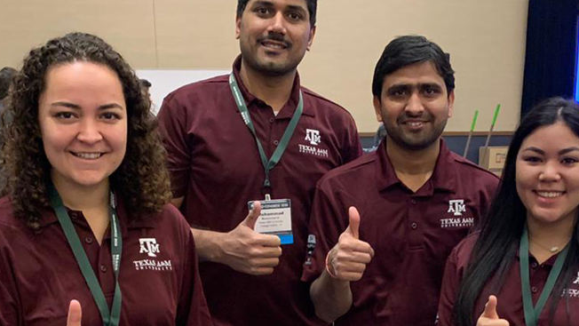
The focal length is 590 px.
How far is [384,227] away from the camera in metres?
1.55

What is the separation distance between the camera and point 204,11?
826 cm

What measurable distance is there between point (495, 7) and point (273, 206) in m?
7.85

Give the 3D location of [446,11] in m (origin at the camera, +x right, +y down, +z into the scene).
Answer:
(2.23, -2.16, 8.49)

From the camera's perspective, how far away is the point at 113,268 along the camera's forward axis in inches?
47.4

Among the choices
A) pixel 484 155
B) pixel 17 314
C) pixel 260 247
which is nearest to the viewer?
pixel 17 314

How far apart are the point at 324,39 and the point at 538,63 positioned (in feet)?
10.1

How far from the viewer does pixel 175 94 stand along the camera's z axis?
5.88 ft

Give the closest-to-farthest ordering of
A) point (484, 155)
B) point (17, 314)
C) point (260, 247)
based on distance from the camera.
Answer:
point (17, 314) < point (260, 247) < point (484, 155)

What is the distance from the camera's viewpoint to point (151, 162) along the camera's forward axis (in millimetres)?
1328

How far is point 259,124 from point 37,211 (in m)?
0.74

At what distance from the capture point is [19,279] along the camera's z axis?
1.11 m

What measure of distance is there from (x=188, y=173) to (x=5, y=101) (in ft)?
1.98

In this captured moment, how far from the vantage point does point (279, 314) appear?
1653 mm

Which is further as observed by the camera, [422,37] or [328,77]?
[328,77]

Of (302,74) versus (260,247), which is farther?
(302,74)

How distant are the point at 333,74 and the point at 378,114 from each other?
6.93m

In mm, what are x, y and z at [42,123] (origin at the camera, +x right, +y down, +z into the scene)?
(-491, -79, 1191)

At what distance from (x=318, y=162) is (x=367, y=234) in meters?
0.30

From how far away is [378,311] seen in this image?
152cm

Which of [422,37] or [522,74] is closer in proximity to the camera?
[422,37]

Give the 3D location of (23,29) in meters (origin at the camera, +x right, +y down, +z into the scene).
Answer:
(-3.62, -1.81, 8.24)

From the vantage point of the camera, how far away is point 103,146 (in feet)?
3.92
